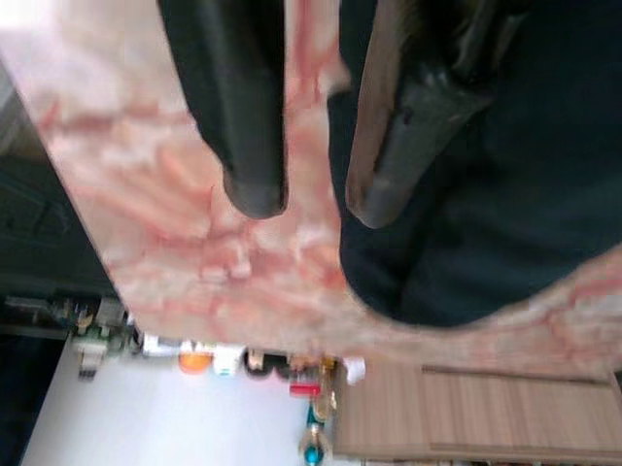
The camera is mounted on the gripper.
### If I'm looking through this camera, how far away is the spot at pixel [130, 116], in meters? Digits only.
0.207

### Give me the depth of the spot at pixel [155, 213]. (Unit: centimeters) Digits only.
29.4

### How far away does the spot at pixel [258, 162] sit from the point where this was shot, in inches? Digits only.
2.8

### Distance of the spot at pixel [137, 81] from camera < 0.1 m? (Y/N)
N

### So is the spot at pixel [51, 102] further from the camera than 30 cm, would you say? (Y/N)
N

